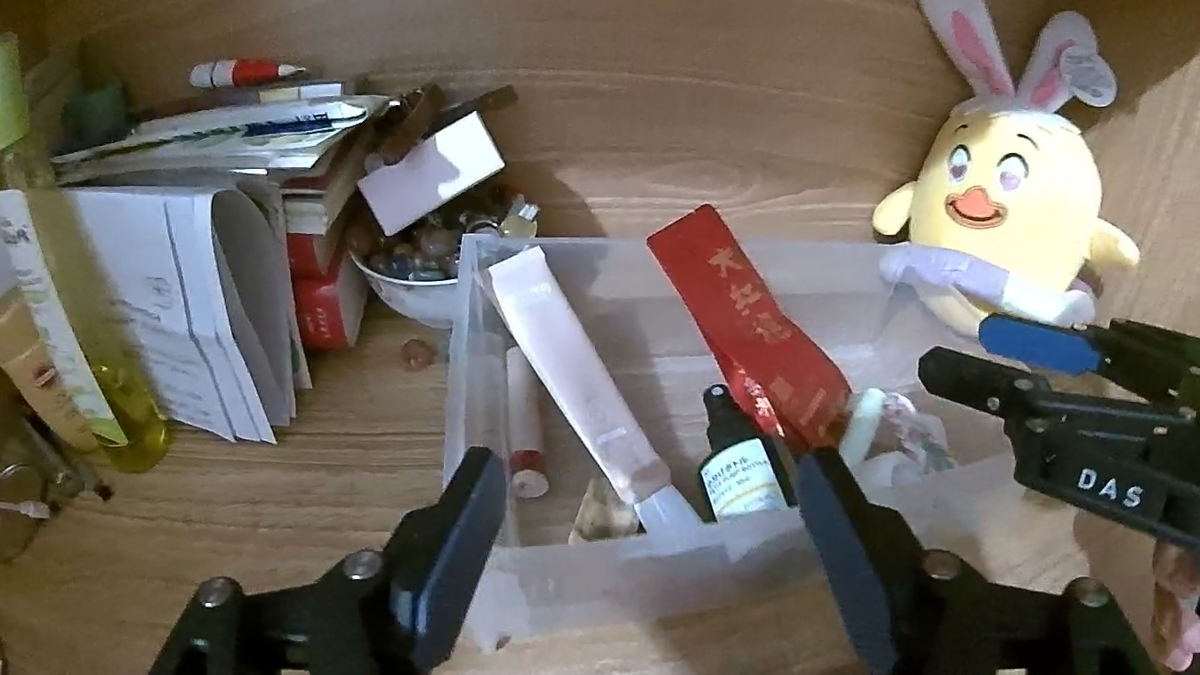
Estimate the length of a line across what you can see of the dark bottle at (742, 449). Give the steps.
Real size ≈ 3.1 cm
Edge pixels: (702, 464), (775, 438)
Size in the image = √((775 − 702)² + (464 − 438)²) = 77 px
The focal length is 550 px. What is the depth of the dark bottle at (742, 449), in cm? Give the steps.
Depth = focal length × real size ÷ size in the image = 550 × 3.1 ÷ 77 = 22.1 cm
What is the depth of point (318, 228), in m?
0.222
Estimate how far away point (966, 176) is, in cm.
33.0
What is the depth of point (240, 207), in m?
0.172
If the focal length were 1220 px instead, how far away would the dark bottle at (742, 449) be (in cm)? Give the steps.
Depth = focal length × real size ÷ size in the image = 1220 × 3.1 ÷ 77 = 49.1 cm
